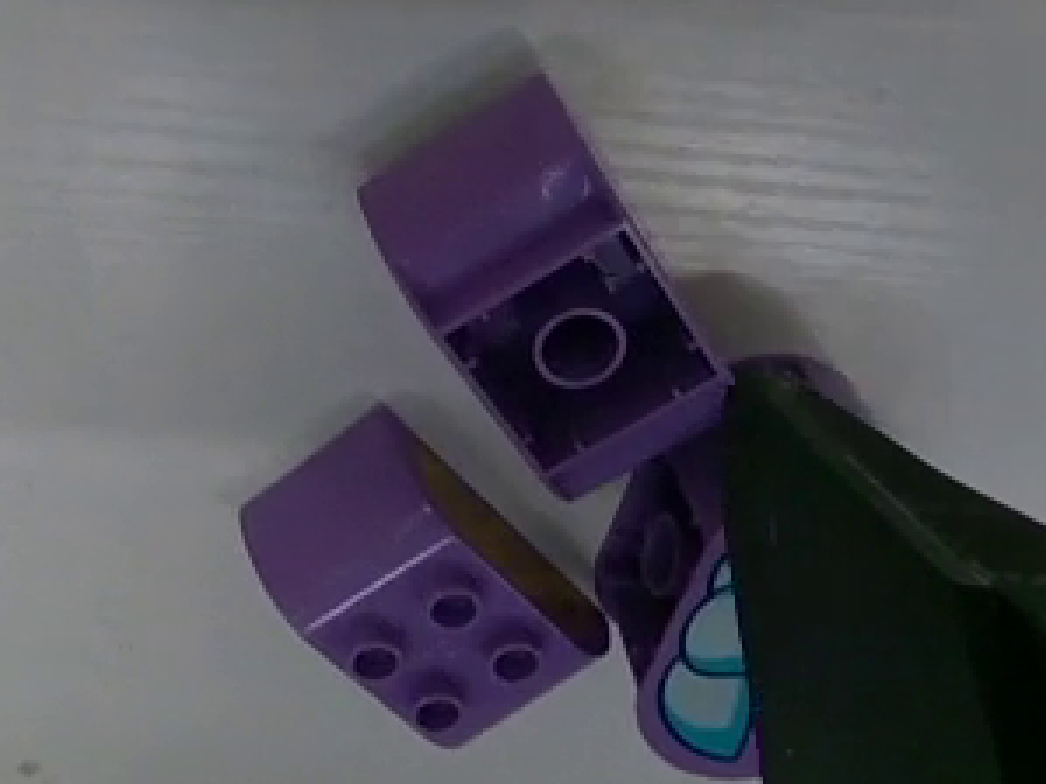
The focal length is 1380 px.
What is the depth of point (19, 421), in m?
0.22
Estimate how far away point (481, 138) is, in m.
0.19
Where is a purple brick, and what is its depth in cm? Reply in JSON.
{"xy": [390, 565], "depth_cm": 21.0}
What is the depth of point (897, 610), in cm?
9.0
